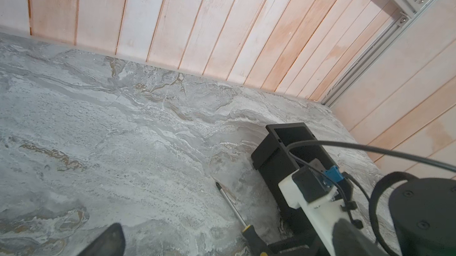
[INFO] distance from camera to the black bin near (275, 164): 14.1 inches
[INFO] claw tip to the thin shaft distance: 9.2 inches
[INFO] the black bin sideways distance from gripper: 3.1 inches right
